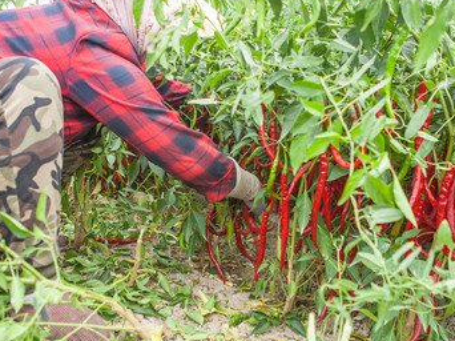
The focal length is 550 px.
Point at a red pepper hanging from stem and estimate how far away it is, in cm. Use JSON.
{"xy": [284, 217], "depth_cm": 103.8}
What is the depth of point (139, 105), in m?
1.02
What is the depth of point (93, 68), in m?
1.01
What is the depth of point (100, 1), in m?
1.11
